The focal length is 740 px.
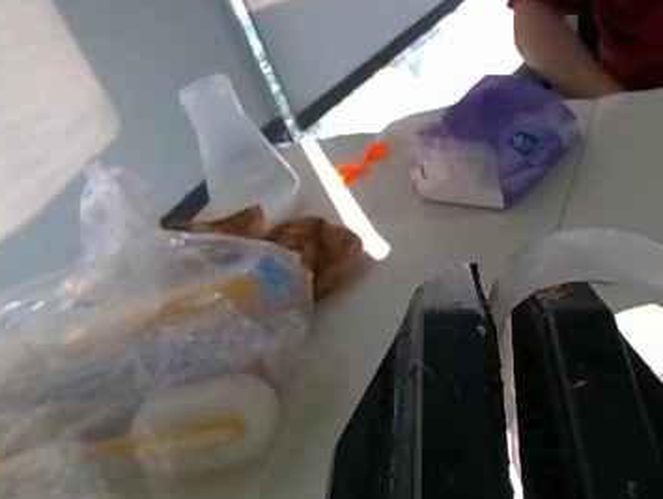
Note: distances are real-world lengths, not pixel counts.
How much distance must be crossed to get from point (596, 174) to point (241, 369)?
0.316 metres

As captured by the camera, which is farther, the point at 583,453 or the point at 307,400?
the point at 307,400

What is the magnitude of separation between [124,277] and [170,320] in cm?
7.5

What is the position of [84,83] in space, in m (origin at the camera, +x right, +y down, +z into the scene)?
(-0.288, -0.197, 0.904)

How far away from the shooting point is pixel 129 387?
44.4 cm

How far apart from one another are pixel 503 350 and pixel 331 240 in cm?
50.7

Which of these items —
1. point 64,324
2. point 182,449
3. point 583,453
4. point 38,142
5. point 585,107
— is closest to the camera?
point 583,453

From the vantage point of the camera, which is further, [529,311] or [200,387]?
[200,387]

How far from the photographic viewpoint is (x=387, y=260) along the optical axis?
572 mm

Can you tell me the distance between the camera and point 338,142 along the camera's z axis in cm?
80.7

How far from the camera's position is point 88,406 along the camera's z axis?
0.448 metres

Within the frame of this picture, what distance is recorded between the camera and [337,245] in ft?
1.931

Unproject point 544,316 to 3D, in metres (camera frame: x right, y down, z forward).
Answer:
(0.023, 0.007, 0.078)

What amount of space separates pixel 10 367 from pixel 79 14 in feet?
1.782

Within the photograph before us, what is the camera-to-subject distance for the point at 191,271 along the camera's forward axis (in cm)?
48.6

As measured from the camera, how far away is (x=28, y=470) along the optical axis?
1.325 feet

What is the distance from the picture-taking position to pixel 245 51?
3.640 ft

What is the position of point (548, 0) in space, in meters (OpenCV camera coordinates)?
(0.303, -0.351, 1.001)

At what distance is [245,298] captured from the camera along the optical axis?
457 millimetres

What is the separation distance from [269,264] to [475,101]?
9.36 inches

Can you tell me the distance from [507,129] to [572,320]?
1.761 ft

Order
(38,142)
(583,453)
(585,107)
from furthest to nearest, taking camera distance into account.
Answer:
(38,142) > (585,107) > (583,453)

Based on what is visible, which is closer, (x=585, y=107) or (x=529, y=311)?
(x=529, y=311)
